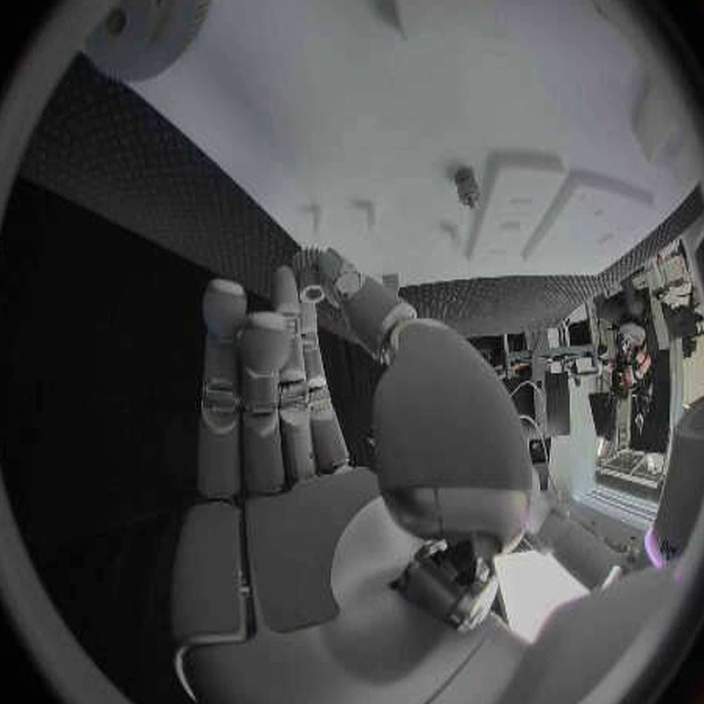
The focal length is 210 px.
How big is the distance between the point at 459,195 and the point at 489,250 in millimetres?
97

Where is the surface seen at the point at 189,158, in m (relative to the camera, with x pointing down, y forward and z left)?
(-0.100, 0.089, 0.105)

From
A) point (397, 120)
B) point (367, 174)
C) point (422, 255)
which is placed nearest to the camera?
point (397, 120)

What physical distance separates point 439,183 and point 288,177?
0.332ft

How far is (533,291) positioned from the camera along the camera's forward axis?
0.259 meters

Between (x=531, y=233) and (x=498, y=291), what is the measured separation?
15.5 centimetres

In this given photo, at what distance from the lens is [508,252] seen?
6.86 inches

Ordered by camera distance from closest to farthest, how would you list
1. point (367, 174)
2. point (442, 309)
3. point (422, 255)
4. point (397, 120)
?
point (397, 120), point (367, 174), point (422, 255), point (442, 309)

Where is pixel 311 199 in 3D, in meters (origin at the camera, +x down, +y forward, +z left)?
(-0.090, 0.137, 0.030)

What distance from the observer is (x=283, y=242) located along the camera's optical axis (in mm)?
193

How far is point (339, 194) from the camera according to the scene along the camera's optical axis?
13.4 cm

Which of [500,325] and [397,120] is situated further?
[500,325]

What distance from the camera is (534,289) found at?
251mm

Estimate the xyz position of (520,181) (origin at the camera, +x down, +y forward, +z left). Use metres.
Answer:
(-0.089, 0.094, -0.110)

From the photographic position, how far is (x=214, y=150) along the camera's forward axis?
8.8 cm

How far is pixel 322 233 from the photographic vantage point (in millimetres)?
177

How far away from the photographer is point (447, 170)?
10.7cm

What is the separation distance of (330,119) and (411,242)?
12.5 cm

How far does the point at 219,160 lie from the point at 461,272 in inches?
10.22

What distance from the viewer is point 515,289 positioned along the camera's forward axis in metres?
0.262

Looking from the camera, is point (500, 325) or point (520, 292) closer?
point (520, 292)

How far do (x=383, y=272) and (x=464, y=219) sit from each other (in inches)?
4.46
